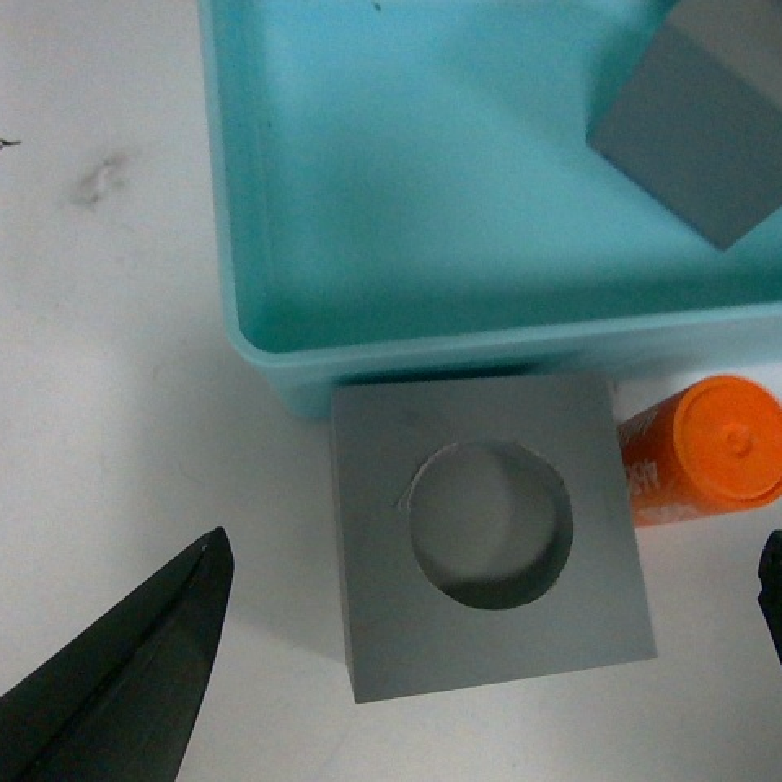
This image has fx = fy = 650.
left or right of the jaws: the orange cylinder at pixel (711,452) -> Right
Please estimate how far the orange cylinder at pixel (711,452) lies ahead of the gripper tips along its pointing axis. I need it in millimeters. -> Around 95 mm
